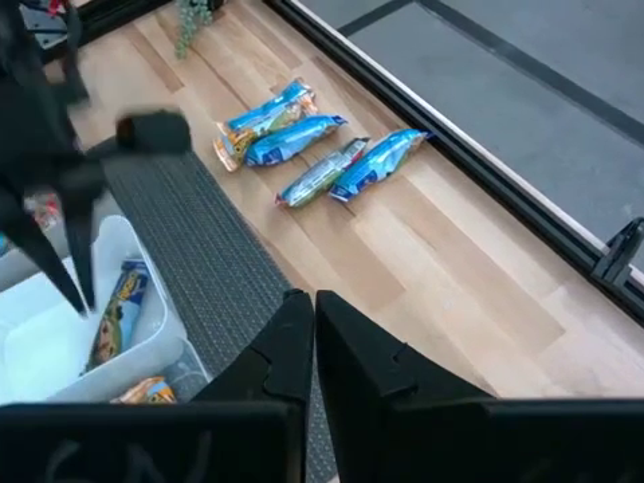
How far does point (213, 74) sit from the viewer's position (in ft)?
1.982

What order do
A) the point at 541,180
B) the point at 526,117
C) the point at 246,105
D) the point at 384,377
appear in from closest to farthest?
the point at 384,377
the point at 246,105
the point at 541,180
the point at 526,117

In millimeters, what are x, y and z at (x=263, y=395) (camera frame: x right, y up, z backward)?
(-8, -21, -60)

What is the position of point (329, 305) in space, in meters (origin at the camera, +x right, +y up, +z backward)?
(0.001, -0.014, -0.096)

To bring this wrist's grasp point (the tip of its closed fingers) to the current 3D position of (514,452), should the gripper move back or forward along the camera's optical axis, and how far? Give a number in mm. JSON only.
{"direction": "back", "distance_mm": 72}

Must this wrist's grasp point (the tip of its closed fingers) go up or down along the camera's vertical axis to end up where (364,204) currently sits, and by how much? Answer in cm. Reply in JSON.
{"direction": "up", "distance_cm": 5.8}

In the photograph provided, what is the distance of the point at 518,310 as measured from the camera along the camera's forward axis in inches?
16.53

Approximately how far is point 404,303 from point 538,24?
188.2 cm

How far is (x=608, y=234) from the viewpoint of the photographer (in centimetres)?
137.7

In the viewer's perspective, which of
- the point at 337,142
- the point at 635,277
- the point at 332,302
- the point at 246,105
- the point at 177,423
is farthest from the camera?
the point at 246,105

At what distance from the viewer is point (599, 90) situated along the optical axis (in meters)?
1.664

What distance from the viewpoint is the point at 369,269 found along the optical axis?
0.448 m

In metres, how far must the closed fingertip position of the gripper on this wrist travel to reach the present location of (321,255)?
0.349

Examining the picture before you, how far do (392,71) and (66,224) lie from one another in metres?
1.710

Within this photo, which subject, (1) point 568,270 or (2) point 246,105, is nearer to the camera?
(1) point 568,270

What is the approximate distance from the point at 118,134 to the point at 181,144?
0.127 feet

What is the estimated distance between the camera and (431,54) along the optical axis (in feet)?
5.928

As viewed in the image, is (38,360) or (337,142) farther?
(337,142)

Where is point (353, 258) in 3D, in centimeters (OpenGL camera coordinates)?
(3.1, -1.7, -45.5)

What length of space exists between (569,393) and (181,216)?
1.353ft

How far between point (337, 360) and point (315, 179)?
40.6cm

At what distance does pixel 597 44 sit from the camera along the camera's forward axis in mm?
1774

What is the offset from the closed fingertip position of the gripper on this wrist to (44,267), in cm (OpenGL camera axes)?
(-16.1, 0.2, -13.0)

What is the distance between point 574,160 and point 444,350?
4.504 feet

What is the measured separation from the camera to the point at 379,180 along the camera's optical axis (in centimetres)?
49.8

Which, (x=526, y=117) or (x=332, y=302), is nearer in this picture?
(x=332, y=302)

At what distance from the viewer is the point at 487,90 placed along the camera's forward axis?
1.691 m
